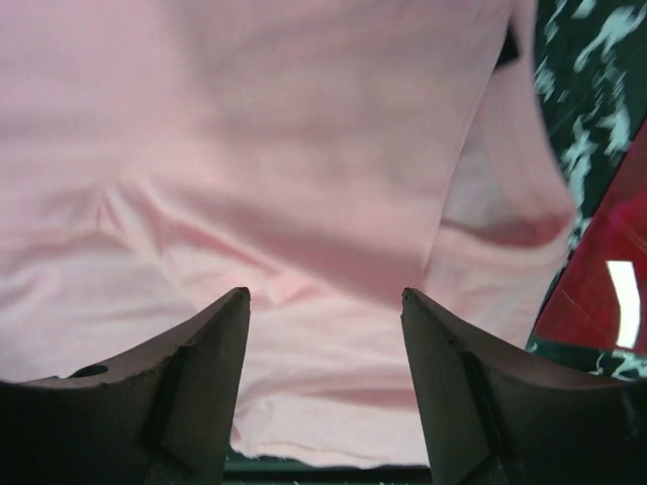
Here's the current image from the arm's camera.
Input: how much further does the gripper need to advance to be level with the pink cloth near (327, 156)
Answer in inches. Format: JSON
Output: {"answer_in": 2.7}
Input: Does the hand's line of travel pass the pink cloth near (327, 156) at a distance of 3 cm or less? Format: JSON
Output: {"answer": true}
